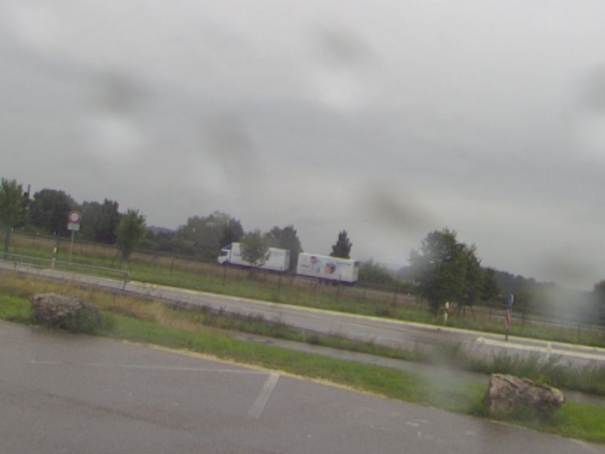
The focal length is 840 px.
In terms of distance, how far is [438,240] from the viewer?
45854 millimetres

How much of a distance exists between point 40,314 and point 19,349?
2.44 meters

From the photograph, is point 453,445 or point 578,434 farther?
point 578,434

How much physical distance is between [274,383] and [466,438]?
270cm

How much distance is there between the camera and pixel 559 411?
9806 mm

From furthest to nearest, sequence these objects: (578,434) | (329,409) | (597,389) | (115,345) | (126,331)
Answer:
1. (597,389)
2. (126,331)
3. (115,345)
4. (578,434)
5. (329,409)

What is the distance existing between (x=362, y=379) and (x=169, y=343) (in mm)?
2898

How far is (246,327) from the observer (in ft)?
83.2

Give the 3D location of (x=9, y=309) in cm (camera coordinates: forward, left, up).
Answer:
(1342, 476, -130)

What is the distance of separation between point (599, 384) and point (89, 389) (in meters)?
17.2

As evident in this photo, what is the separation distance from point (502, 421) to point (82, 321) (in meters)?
6.12

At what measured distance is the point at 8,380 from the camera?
8.04 metres

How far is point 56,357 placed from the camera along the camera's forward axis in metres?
9.70

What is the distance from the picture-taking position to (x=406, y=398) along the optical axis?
402 inches

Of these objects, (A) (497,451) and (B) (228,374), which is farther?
(B) (228,374)

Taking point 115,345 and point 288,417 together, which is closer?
point 288,417

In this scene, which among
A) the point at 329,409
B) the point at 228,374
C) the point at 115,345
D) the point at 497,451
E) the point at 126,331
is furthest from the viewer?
the point at 126,331

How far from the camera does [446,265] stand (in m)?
44.8

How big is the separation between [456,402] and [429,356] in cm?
1380

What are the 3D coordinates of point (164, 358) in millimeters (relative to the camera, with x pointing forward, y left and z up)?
(10773, 1793, -1644)

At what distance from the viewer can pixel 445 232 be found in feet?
151

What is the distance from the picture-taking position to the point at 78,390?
26.4 feet

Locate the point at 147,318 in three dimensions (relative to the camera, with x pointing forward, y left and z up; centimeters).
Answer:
(1618, 303, -170)
